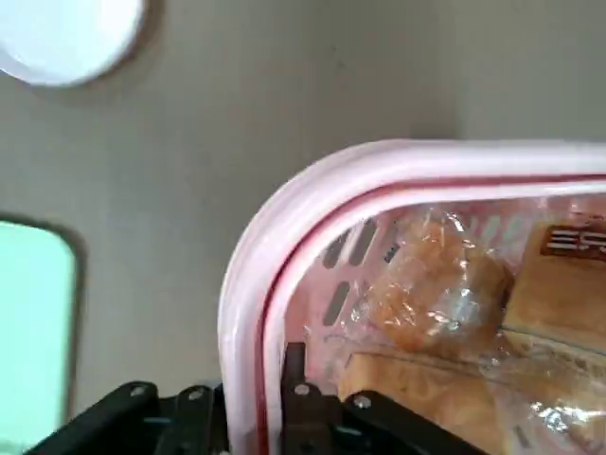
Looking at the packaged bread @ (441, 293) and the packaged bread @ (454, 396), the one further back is the packaged bread @ (441, 293).
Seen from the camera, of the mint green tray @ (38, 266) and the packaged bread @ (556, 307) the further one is the mint green tray.
